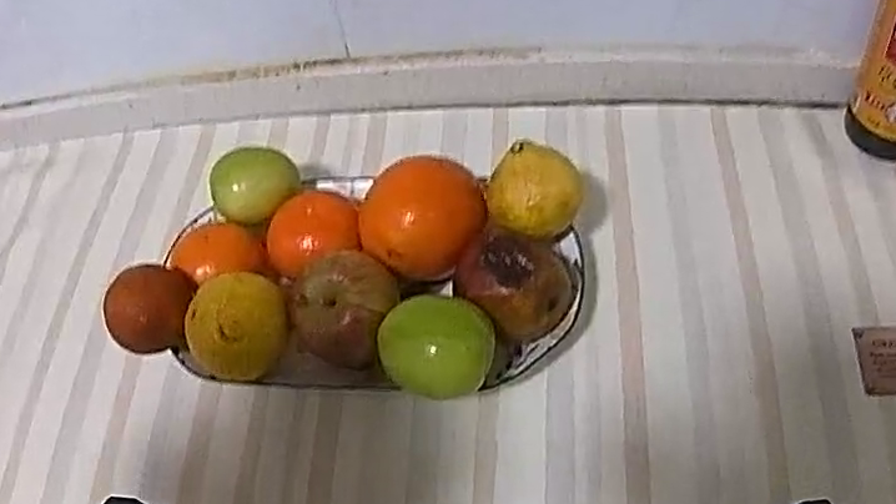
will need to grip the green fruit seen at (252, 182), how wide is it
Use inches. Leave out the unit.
2
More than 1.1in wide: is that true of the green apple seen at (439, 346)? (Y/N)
Y
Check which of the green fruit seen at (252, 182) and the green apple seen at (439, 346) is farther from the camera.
green fruit
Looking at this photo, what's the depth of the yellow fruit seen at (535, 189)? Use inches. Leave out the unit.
17
